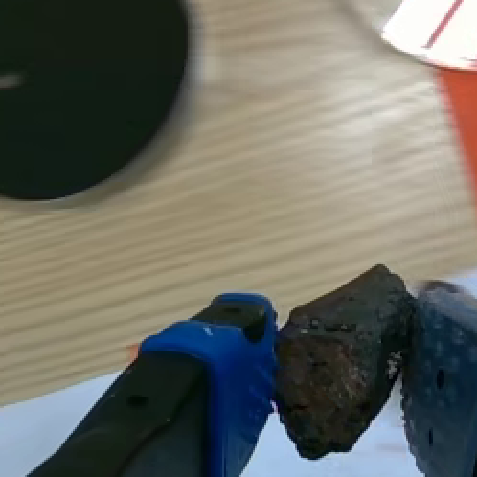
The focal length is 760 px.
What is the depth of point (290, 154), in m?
0.21
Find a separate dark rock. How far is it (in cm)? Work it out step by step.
Location: (340, 347)
Edges: (280, 333), (392, 382)
Size in the image = sqrt((392 - 280)^2 + (382 - 333)^2) = 122 px
Real size ≈ 2.2 cm
Depth = focal length * real size / size in the image = 760 * 2.2 / 122 = 13.7 cm
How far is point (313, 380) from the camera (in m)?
0.14
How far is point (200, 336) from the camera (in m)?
0.12
